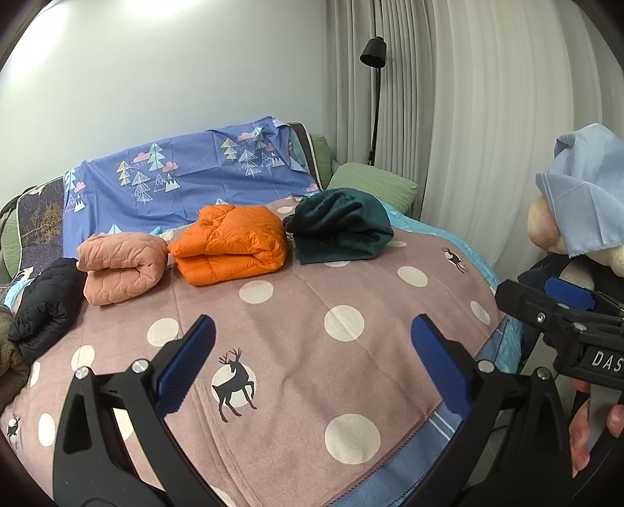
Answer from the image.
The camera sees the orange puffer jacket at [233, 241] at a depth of 18.3 inches.
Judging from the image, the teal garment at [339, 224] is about 9.9 inches long.
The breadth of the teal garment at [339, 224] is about 6.6 inches.
